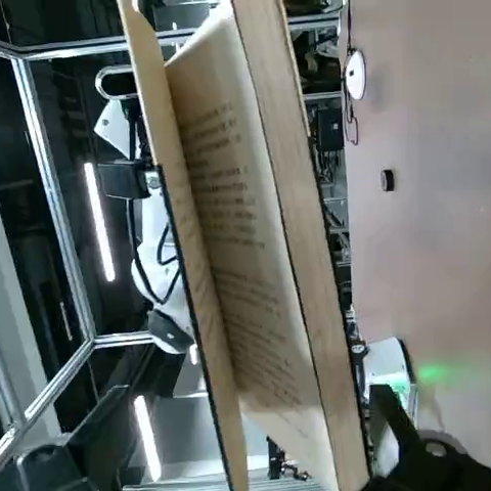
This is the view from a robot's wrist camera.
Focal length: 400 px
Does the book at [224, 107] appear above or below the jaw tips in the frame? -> above
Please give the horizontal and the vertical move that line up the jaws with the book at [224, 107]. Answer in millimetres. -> left by 10 mm and up by 106 mm
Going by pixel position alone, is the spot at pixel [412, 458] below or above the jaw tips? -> below
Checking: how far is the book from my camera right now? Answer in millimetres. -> 144 mm
